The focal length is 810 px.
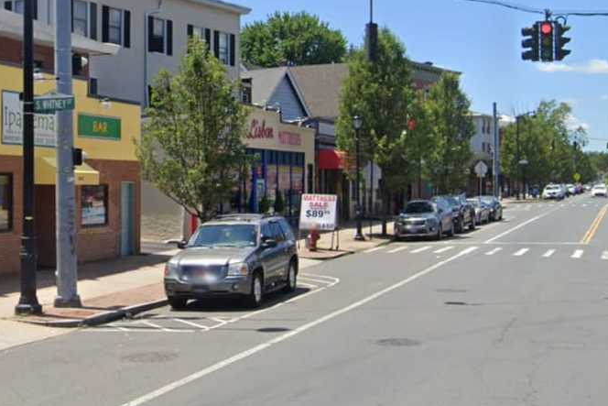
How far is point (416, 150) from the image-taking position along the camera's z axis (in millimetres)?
34985

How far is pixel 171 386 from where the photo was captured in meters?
8.50

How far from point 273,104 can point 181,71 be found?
828 inches

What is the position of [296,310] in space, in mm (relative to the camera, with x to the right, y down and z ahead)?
(-137, 1896, 14360)

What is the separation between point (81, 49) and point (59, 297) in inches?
408

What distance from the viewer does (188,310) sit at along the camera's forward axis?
1477cm

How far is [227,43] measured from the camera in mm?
40858

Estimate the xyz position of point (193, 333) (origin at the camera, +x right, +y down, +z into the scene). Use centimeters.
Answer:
(-164, 194, 1209)

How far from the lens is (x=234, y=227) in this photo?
52.0 feet

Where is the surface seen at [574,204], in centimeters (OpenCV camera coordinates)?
(2445, 17, 7307)

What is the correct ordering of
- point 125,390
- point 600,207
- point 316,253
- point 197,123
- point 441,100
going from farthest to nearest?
point 600,207 → point 441,100 → point 316,253 → point 197,123 → point 125,390

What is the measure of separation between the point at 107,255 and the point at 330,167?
1791cm

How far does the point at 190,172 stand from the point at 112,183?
4.76 meters

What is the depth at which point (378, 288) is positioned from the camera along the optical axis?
680 inches

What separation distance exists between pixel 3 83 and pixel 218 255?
732 centimetres

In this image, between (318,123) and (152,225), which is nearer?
(152,225)

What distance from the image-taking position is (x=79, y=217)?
2131 centimetres

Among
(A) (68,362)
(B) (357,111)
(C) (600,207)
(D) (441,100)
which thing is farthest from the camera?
(C) (600,207)

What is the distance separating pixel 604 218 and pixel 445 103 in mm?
11729

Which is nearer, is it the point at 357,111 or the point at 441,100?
the point at 357,111

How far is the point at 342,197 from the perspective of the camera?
42325 millimetres

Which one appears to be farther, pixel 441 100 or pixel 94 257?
pixel 441 100

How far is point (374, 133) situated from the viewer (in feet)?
110
